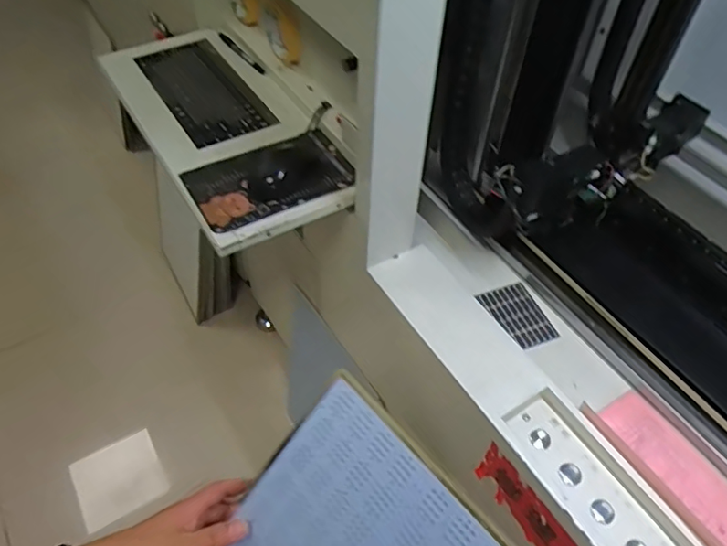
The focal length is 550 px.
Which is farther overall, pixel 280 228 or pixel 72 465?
pixel 72 465

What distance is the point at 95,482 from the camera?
1.655m

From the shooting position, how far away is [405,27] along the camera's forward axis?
1.768 feet

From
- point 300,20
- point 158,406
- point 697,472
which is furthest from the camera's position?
point 158,406

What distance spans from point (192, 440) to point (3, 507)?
0.506 meters

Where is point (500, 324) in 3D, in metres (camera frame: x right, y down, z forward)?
(0.206, 0.077, 0.812)

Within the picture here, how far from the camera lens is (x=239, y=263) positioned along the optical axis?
4.631ft

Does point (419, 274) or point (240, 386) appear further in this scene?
point (240, 386)

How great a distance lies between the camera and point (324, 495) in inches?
17.94

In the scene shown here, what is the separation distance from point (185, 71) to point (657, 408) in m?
0.848

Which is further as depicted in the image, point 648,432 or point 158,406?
point 158,406

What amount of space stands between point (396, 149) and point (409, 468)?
14.80 inches

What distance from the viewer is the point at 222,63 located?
0.883m

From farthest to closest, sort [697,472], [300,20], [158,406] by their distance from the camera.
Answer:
1. [158,406]
2. [300,20]
3. [697,472]

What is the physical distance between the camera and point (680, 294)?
738 millimetres

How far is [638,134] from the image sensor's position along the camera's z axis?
84.5cm

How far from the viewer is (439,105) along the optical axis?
760 millimetres

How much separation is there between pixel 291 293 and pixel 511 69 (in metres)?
0.892

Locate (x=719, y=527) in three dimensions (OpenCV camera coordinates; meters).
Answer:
(0.425, 0.303, 0.626)

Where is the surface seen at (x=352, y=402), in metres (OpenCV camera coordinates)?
(-0.009, 0.113, 0.476)

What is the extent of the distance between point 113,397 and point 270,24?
4.251ft

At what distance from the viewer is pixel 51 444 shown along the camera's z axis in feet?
5.403

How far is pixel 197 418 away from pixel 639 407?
140.3cm
